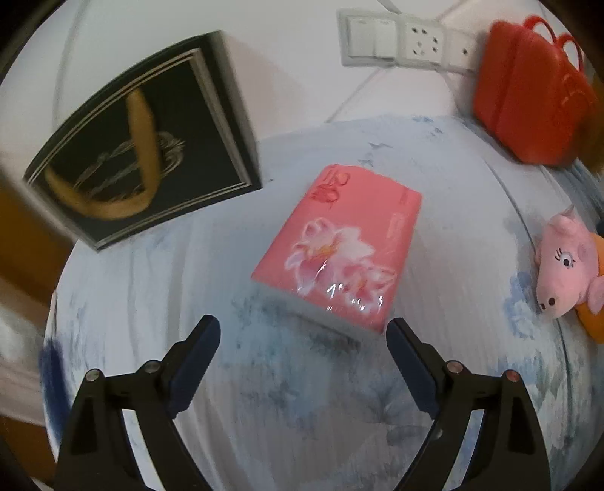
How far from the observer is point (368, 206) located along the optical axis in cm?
14.8

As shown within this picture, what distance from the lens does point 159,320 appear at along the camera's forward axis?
18.8 cm

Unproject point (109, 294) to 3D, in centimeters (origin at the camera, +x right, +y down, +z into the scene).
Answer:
(-23.8, 4.8, 21.2)

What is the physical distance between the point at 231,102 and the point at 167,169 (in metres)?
0.089

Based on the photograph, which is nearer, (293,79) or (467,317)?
(467,317)

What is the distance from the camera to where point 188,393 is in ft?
0.236

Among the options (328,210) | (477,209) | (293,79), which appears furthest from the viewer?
(293,79)

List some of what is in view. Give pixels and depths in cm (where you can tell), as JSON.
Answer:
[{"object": "bench", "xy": [158, 286], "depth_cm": 20.6}, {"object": "red handbag", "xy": [529, 101]}, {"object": "white switch-and-socket panel", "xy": [392, 41]}, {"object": "pink tissue pack", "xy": [341, 246], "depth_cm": 13.5}, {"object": "black gift box", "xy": [147, 136], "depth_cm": 14.6}, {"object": "pink plush pig", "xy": [566, 264]}]

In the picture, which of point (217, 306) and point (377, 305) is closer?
point (377, 305)

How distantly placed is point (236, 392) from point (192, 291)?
0.101 metres

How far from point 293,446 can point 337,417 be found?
0.041 m

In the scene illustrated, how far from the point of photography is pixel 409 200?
0.151m

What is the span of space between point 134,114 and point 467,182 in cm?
35.0

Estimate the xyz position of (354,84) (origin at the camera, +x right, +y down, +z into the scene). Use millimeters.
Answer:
(74, -237, 251)

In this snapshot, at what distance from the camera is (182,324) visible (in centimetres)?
18.4

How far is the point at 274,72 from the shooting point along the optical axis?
0.731 ft

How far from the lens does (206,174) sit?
0.211m

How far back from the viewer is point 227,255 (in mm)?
213
